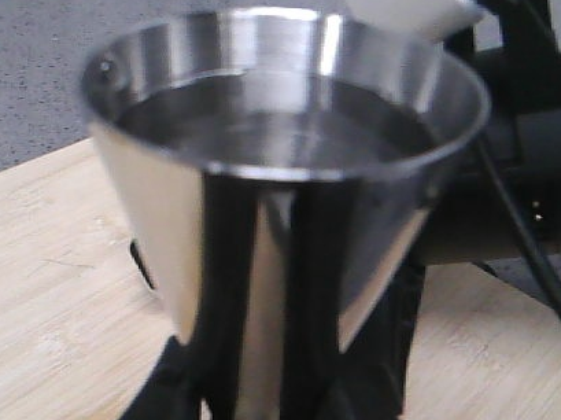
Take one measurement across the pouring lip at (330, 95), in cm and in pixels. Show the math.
True size ≈ 4.7 cm
Endpoints: (82, 95), (487, 95)
Size in the image = 487 - 82 = 405 px
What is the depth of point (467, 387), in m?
0.23
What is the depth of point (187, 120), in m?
0.10
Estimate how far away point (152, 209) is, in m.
0.07
